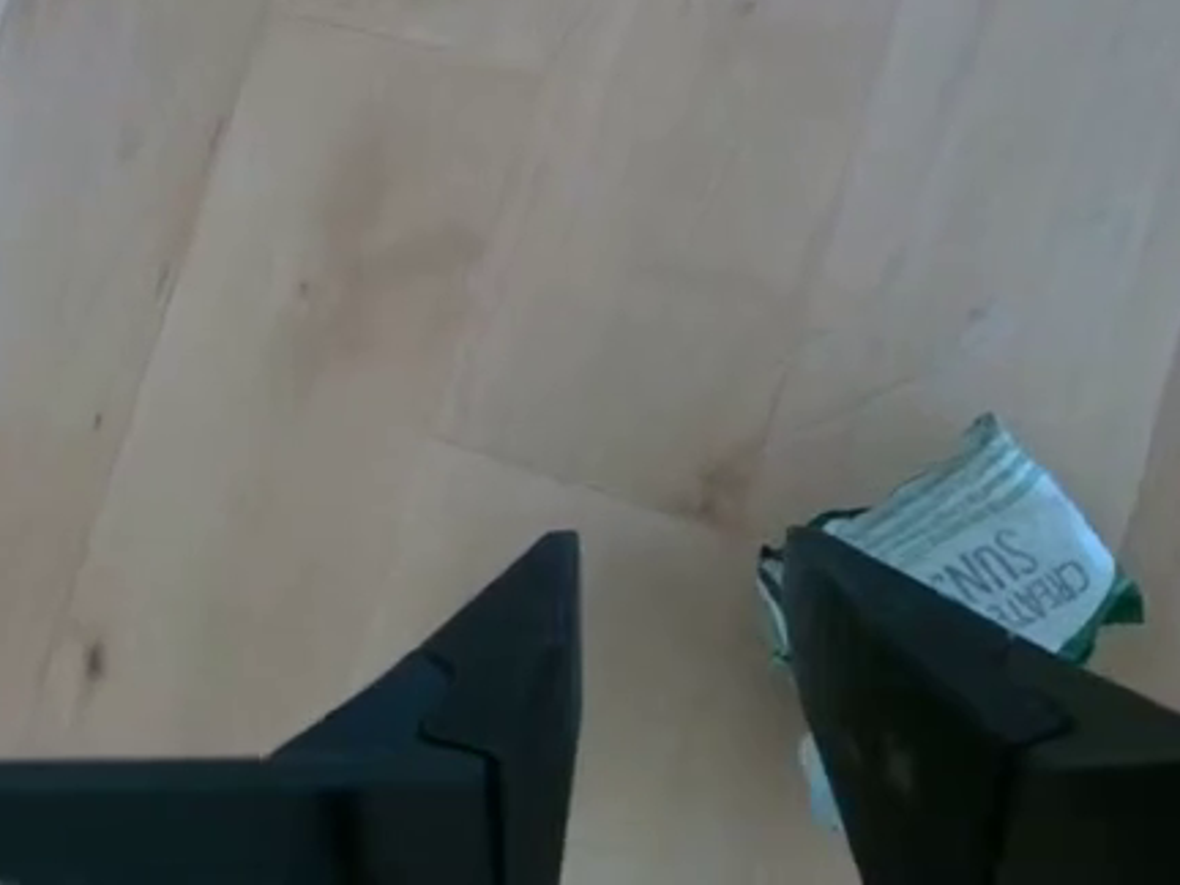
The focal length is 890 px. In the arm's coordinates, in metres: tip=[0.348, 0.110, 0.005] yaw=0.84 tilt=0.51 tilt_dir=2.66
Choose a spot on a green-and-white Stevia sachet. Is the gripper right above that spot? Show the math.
Green-and-white Stevia sachet: pixel (979, 528)
Where the gripper would land: (679, 555)
Error right in the picture ≈ 0.034 m
Error up in the picture ≈ 0.004 m
Picture right, in the arm's axes = (cos(yaw), sin(yaw)) = (cos(0.84), sin(0.84)) = (0.667, 0.745)
Picture up, in the arm's axes = (-sin(yaw), cos(yaw)) = (-0.745, 0.667)
Move = error right * picture right + error up * picture up = 0.034 * (0.667, 0.745) + 0.004 * (-0.745, 0.667) = (0.020, 0.028) m
Goal = tip + move = (0.348, 0.110) + (0.020, 0.028) = (0.368, 0.138) m
Distance to move = sqrt(0.020^2 + 0.028^2) = 0.034 m
Lined up (within 0.02 m)? 0.034 >= 0.02, so no
